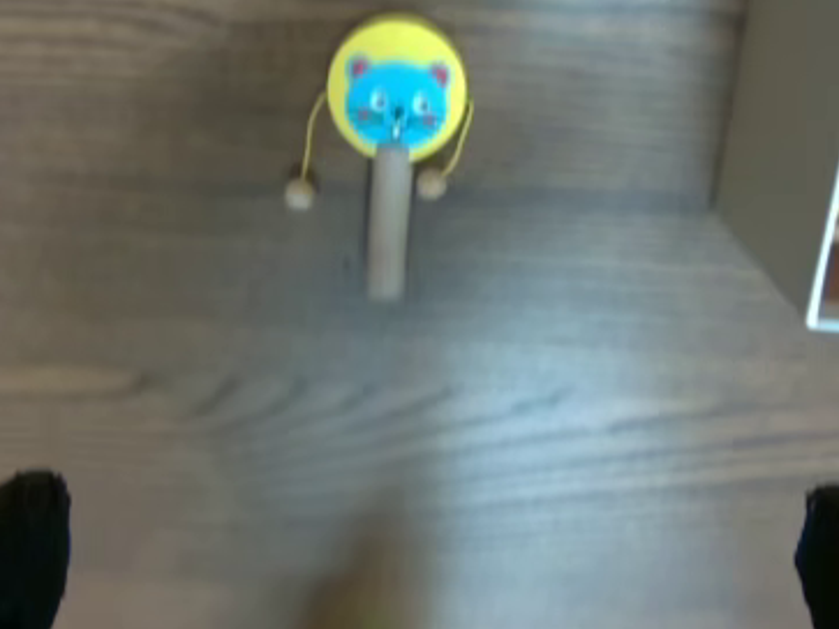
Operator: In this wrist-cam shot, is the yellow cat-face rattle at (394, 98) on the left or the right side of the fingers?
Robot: The yellow cat-face rattle at (394, 98) is positioned to the gripper's left.
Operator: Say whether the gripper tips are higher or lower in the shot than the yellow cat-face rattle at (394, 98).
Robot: In the shot, the gripper tips appear lower than the yellow cat-face rattle at (394, 98).
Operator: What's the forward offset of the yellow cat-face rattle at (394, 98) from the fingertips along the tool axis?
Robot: To be level with the yellow cat-face rattle at (394, 98), the gripper must still advance 0.19 meters.
